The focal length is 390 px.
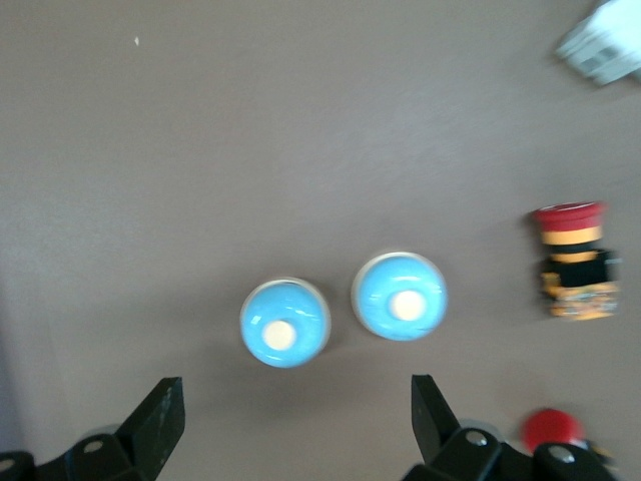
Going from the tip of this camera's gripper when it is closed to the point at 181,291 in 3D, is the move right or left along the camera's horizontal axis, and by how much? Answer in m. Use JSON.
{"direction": "left", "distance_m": 0.096}

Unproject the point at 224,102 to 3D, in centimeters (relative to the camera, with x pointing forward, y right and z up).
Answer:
(28.3, -7.2, 10.2)

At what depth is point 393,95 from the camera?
10.90 inches

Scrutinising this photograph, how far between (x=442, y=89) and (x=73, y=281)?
0.311 metres

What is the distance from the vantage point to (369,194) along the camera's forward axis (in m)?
0.283

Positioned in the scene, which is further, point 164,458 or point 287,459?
point 287,459

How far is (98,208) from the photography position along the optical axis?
29.2 centimetres

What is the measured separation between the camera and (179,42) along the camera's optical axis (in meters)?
0.281

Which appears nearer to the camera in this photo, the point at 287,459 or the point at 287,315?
the point at 287,315

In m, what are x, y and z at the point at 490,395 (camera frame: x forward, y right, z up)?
(0.288, 0.125, -0.115)

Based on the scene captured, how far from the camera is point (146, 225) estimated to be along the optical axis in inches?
11.47

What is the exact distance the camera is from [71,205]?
29.3 cm

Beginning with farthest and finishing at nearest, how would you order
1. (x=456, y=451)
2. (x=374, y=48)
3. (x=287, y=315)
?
(x=374, y=48) > (x=287, y=315) > (x=456, y=451)

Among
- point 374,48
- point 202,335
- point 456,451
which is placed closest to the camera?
point 456,451

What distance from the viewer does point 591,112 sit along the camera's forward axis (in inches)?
10.67

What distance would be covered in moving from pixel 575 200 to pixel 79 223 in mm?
368

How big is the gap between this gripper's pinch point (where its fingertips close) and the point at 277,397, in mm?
147

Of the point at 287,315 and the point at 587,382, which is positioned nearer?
the point at 287,315

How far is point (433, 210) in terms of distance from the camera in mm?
281

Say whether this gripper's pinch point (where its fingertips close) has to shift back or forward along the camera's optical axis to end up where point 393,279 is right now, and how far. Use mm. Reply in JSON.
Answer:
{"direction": "forward", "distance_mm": 89}

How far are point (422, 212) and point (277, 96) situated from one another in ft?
0.441

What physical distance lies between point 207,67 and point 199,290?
164 millimetres

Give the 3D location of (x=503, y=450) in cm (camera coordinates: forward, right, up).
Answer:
(10.1, 4.8, -5.5)

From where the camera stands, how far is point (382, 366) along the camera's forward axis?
0.291 meters

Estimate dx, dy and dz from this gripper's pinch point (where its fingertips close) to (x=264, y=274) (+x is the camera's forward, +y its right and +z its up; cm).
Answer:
(12.7, -3.2, 3.6)

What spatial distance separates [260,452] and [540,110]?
12.91 inches

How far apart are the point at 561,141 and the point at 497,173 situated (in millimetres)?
50
